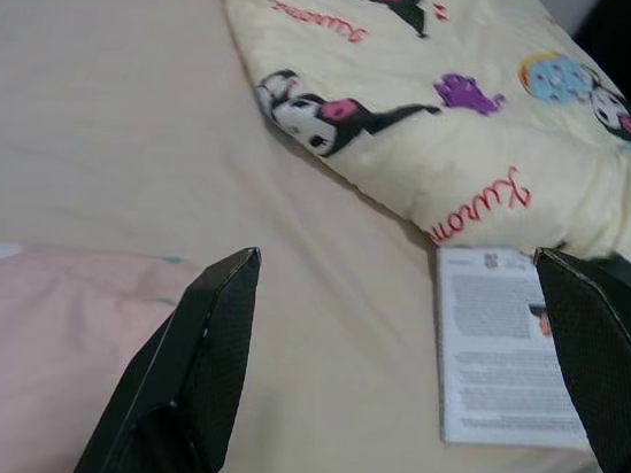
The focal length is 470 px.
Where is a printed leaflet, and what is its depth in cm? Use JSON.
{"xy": [497, 346], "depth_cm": 50.3}
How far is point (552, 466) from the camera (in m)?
0.48
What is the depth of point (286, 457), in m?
0.42
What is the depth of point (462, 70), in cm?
75.7
